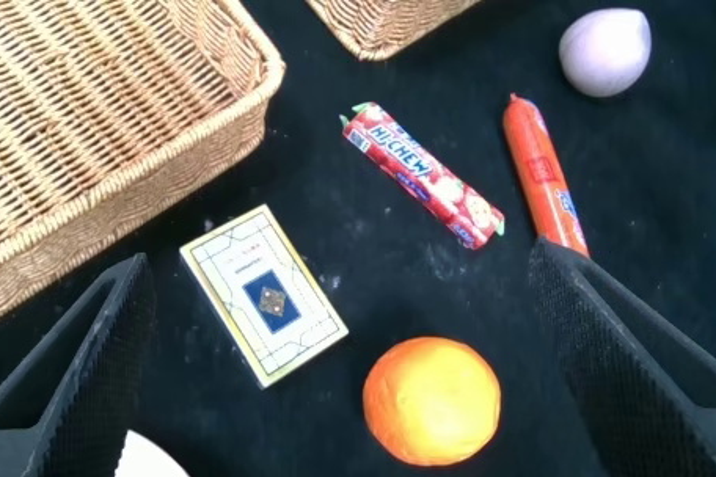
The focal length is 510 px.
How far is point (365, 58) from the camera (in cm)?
38.2
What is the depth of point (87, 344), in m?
0.092
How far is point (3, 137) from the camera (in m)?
0.302
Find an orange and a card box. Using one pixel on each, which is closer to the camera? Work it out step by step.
Orange: pixel (434, 402), depth ≈ 25.0 cm
Card box: pixel (264, 294), depth ≈ 29.9 cm
Compare the depths: 25.0 < 29.9
Closer to the camera: orange
